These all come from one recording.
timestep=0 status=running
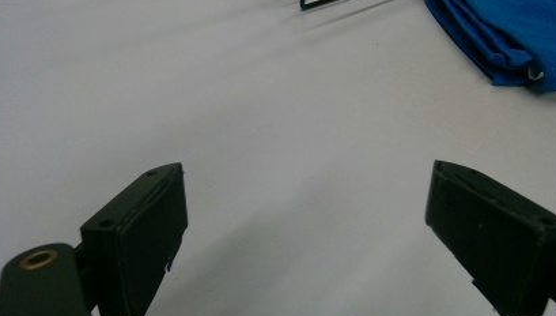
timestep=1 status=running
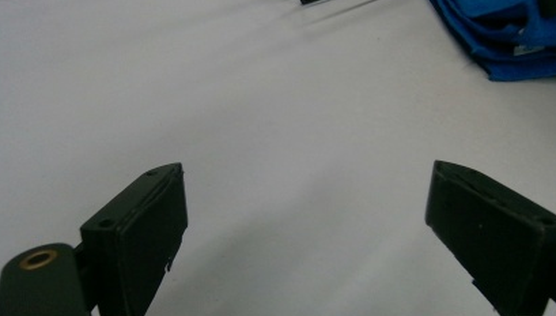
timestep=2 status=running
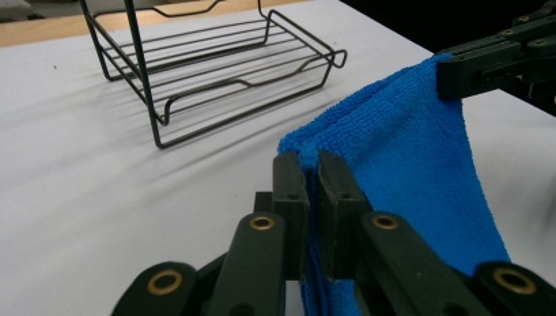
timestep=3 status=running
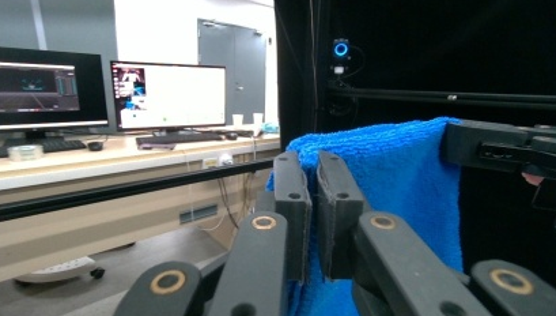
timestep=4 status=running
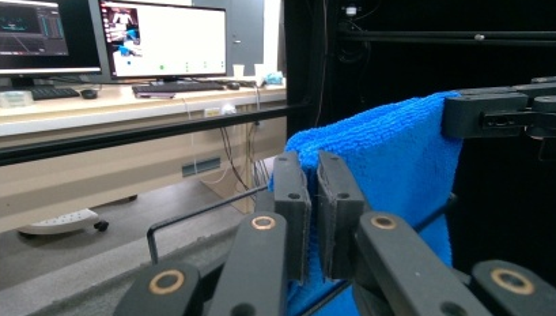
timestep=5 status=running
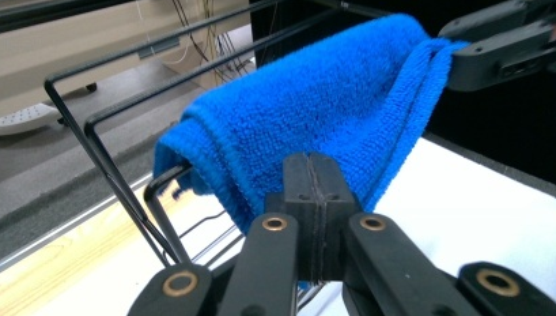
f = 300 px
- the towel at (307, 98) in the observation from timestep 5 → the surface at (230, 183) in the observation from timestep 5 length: 2.0 in
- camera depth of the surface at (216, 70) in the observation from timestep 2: 12.8 in
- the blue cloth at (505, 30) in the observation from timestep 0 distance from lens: 9.8 in
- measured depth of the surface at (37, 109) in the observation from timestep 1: 6.5 in
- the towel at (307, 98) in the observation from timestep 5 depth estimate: 5.0 in
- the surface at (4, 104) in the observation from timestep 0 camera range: 6.5 in
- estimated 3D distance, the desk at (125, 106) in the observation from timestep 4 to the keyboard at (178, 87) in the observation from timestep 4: 13.4 in
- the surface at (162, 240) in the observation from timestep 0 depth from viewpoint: 3.1 in
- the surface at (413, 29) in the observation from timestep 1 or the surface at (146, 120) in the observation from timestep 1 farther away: the surface at (413, 29) in the observation from timestep 1
